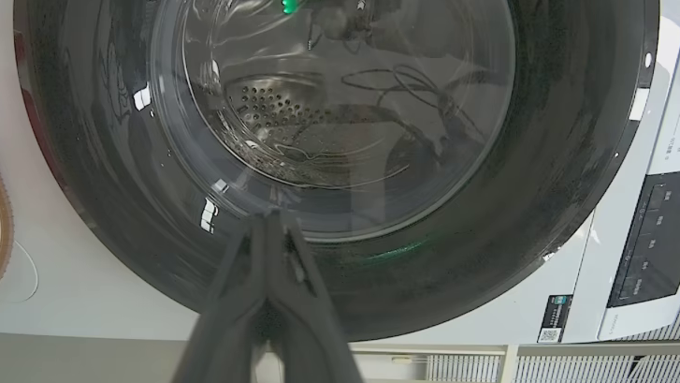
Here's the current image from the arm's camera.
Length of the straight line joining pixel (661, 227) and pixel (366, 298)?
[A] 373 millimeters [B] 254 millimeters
B
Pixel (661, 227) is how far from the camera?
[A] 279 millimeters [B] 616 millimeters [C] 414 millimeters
C
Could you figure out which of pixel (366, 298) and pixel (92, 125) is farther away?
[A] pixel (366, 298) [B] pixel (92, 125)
A
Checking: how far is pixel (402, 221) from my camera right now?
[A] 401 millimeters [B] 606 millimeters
A
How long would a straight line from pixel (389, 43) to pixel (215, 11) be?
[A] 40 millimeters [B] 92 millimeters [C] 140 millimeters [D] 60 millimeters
C
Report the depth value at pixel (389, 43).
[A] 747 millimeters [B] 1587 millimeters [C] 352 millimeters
C
